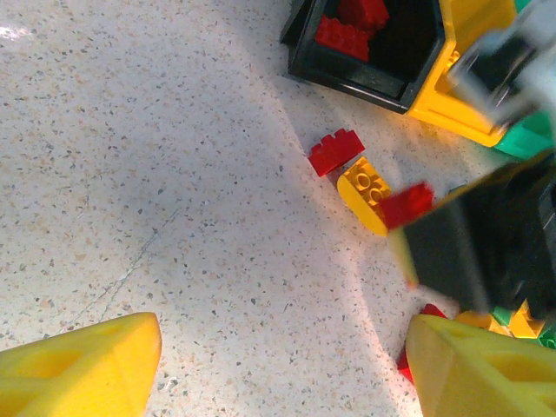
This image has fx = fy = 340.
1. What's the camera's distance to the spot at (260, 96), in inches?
Its depth is about 11.2 in.
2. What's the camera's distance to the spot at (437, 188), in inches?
Its depth is about 13.5 in.
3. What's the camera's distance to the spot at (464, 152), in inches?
Its depth is about 14.9 in.
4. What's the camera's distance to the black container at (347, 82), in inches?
Its depth is about 11.2 in.
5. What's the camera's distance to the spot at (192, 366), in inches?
Its depth is about 8.0 in.
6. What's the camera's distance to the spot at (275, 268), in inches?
Its depth is about 9.6 in.
